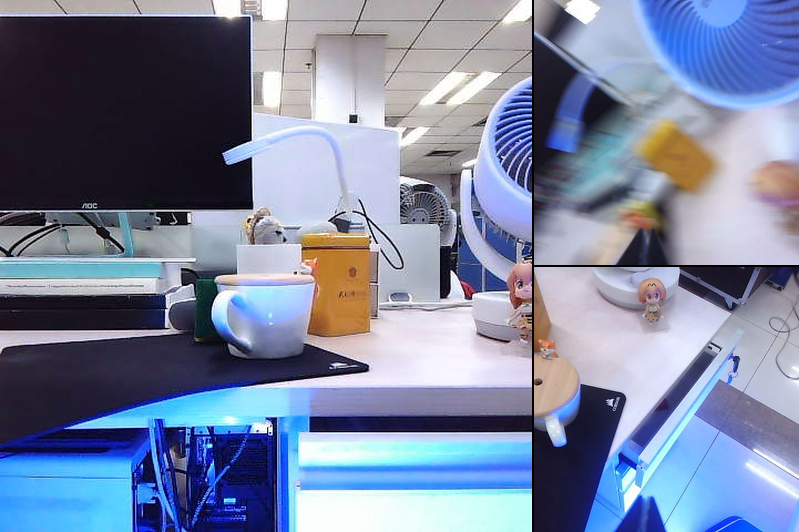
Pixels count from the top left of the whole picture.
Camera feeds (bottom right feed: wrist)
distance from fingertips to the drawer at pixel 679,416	35.1 cm
